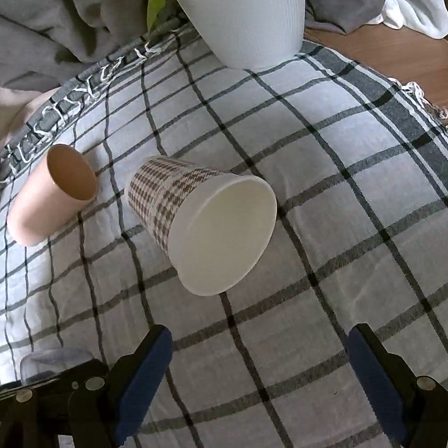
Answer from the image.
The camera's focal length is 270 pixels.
1. In a per-half count of items, which half's total, left or right, does the checked cloth located at (397, 233) add to?
right
2. To move the checked cloth located at (397, 233) away from the middle of the image, do I slide it left or right?
right
